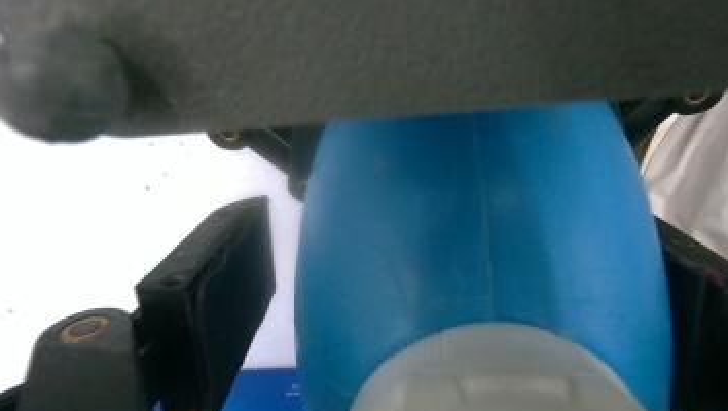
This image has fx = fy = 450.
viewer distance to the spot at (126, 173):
13.0 inches
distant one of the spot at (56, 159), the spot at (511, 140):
the spot at (56, 159)
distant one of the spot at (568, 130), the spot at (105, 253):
the spot at (105, 253)
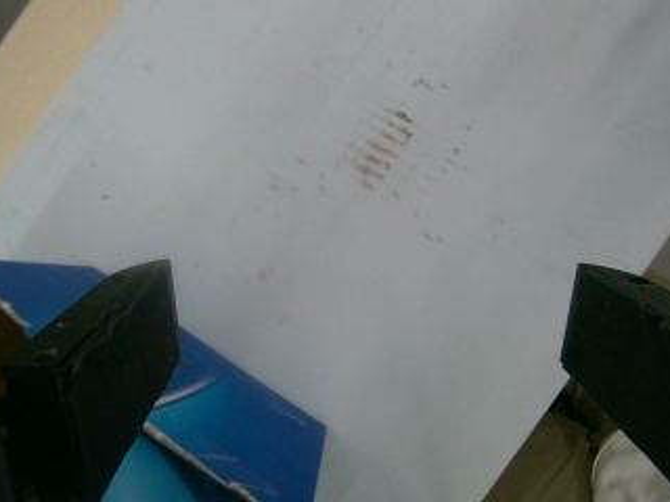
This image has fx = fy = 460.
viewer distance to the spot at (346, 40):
15.6 inches
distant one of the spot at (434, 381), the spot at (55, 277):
the spot at (434, 381)
